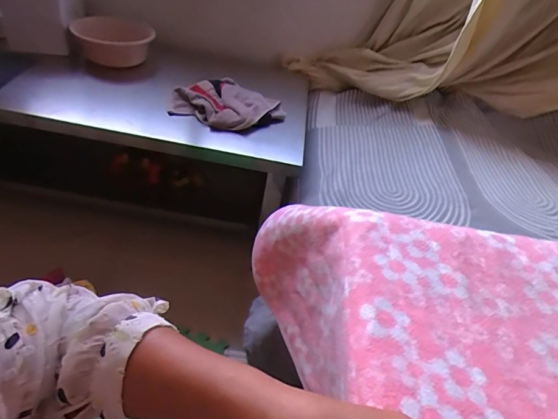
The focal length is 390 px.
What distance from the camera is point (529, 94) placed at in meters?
1.348

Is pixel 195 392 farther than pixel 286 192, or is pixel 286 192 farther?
pixel 286 192

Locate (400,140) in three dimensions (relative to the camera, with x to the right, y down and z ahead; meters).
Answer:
(0.378, -0.213, 1.204)

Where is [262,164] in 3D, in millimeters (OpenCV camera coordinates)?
(-41, -114, 984)

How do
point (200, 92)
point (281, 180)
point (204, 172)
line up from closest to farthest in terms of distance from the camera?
point (281, 180) → point (200, 92) → point (204, 172)

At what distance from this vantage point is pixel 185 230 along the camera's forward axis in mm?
1322

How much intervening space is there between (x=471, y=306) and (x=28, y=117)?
3.412ft

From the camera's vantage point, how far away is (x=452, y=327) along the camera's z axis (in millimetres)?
350

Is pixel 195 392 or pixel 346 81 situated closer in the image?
pixel 195 392

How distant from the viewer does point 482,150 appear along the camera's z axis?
1191 millimetres

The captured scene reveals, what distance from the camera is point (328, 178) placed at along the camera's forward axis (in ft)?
3.208

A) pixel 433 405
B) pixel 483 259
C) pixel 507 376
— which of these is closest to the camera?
pixel 433 405

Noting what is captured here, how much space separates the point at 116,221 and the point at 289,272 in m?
0.938

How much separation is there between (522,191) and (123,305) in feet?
3.542

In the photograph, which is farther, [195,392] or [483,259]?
[483,259]

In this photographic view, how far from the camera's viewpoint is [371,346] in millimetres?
322

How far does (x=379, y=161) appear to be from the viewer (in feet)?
3.580

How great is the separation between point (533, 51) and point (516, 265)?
1218mm

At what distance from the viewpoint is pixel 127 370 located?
0.269 meters

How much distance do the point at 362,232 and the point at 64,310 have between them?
0.293m

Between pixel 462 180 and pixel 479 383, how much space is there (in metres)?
0.829

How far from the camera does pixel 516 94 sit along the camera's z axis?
1.360 metres

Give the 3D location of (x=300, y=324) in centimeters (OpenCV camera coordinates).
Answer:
(3.1, 16.8, 56.6)
